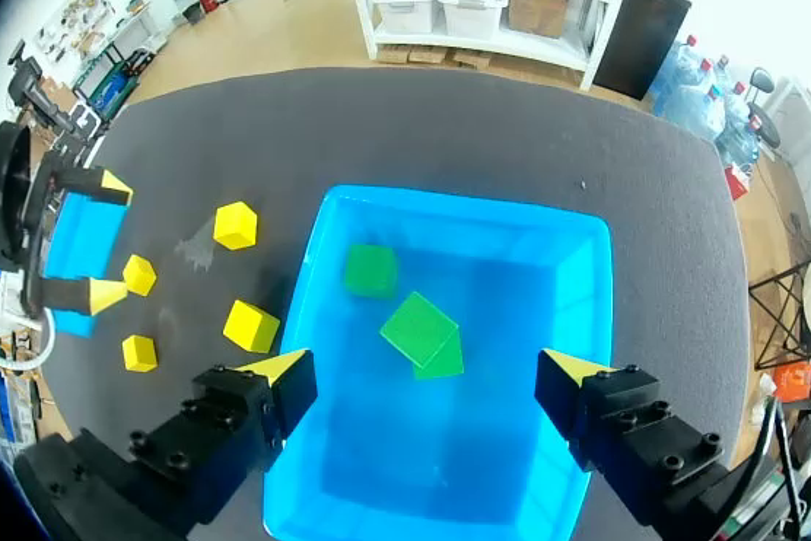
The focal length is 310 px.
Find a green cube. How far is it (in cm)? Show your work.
Pixel: (371, 277)
Edge pixels: (368, 297), (373, 245)
Span in the image = √((373 − 368)² + (297 − 245)²) = 52 px
True span ≈ 3.7 cm
Depth = focal length × true span ÷ span in the image = 310 × 3.7 ÷ 52 = 22.1 cm
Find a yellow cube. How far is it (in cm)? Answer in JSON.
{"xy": [234, 226], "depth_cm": 22.0}
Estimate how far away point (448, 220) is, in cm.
17.3
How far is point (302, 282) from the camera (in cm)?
15.6
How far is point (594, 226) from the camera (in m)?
0.158
